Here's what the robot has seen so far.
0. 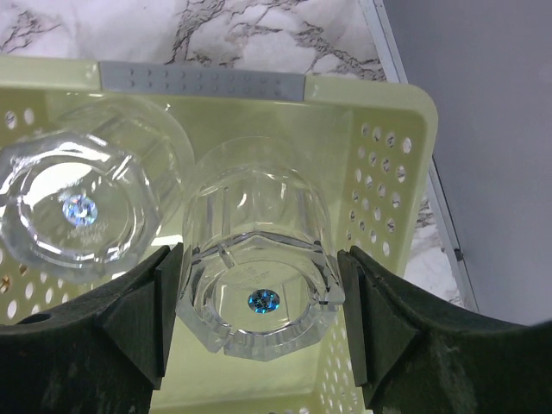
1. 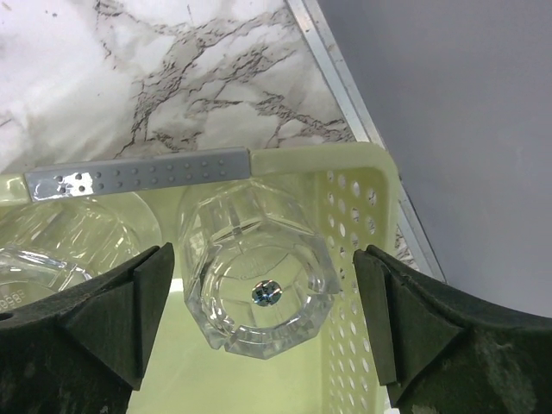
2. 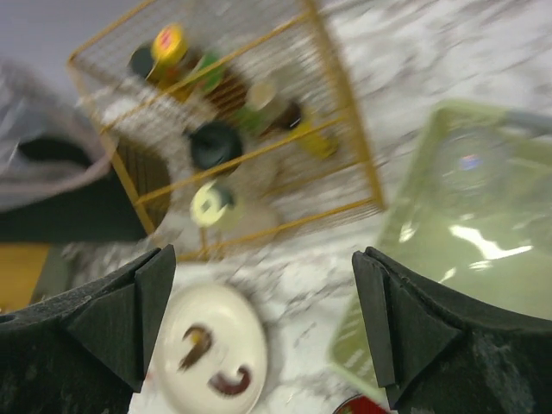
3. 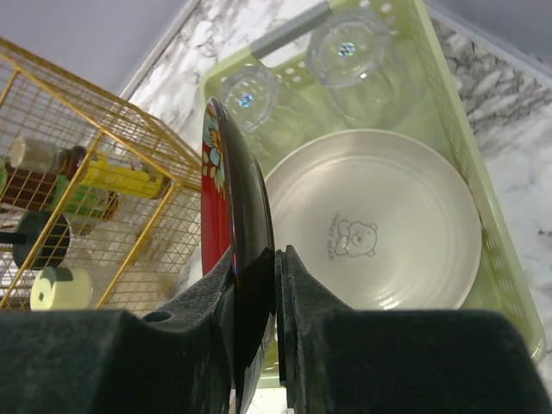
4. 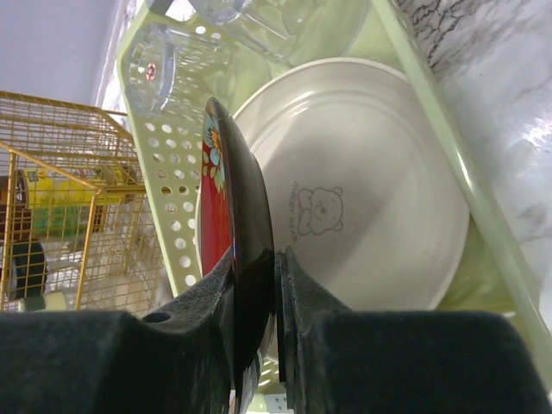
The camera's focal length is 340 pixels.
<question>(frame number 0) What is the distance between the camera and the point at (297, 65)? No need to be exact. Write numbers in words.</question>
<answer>eight inches</answer>
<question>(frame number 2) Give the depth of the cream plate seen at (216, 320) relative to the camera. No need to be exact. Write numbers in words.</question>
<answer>twenty inches</answer>
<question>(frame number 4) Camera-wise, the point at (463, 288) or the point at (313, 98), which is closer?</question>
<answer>the point at (463, 288)</answer>
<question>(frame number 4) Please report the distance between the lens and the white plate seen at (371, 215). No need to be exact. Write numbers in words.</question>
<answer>eight inches</answer>
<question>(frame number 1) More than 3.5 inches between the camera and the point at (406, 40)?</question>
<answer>yes</answer>
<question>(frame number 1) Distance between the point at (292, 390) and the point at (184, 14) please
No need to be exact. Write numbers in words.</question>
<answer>eleven inches</answer>
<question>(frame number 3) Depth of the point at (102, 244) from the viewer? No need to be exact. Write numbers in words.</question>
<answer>fifteen inches</answer>
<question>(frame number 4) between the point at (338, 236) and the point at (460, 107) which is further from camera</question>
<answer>the point at (338, 236)</answer>
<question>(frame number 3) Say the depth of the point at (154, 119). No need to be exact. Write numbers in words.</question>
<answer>nineteen inches</answer>
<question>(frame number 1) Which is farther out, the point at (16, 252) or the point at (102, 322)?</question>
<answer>the point at (16, 252)</answer>
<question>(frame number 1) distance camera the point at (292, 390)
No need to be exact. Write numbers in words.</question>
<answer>eleven inches</answer>
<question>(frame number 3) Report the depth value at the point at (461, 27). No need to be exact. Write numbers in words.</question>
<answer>twelve inches</answer>
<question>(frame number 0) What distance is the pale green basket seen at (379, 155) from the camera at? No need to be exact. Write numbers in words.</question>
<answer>eight inches</answer>
